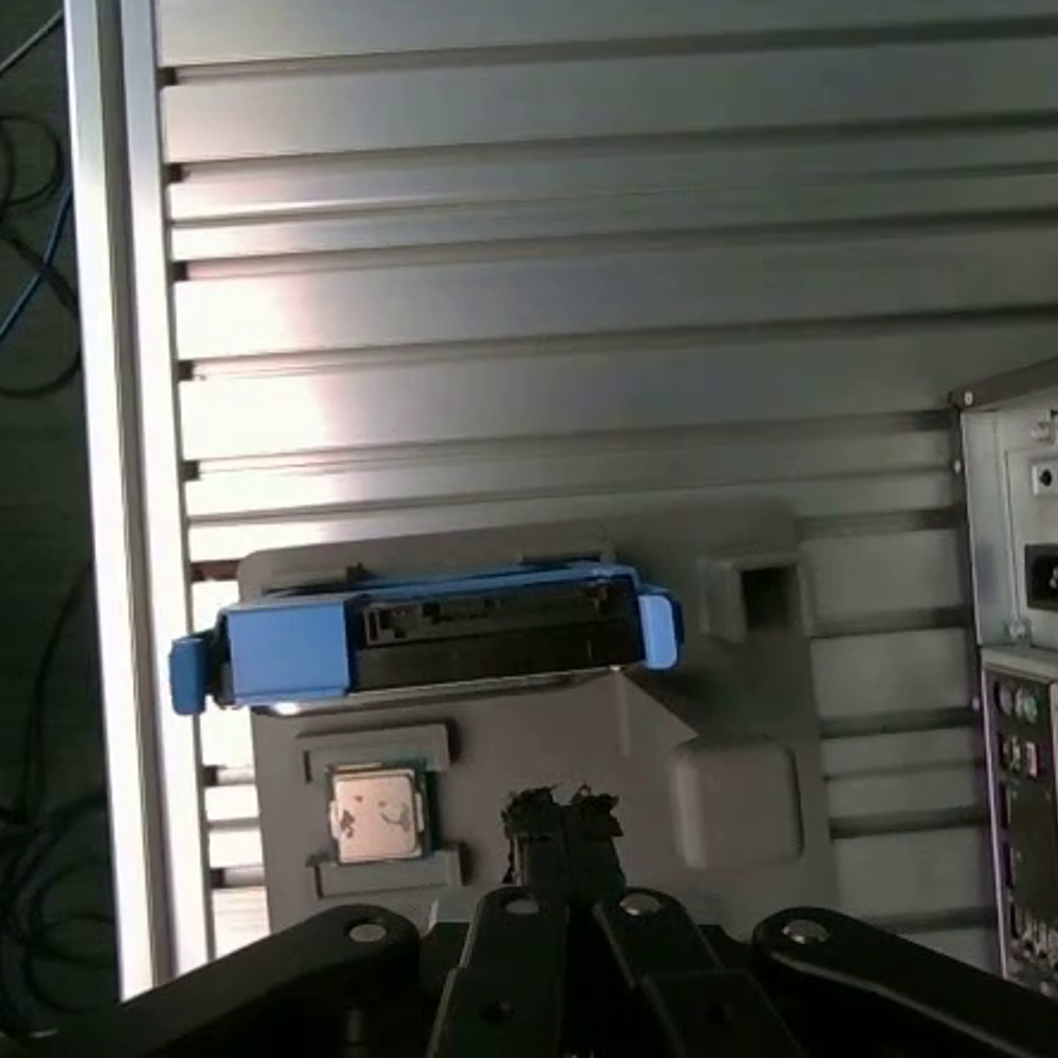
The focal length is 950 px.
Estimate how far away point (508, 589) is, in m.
0.219
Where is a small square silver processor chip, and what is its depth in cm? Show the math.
Position in the image: (377, 813)
Edge pixels: (329, 817), (422, 810)
Span in the image = sqrt((422 - 329)**2 + (817 - 810)**2) = 93 px
Real span ~ 3.4 cm
Distance = focal length * real span / span in the image = 950 * 3.4 / 93 = 34.7 cm
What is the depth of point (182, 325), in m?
0.371
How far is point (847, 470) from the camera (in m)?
0.375
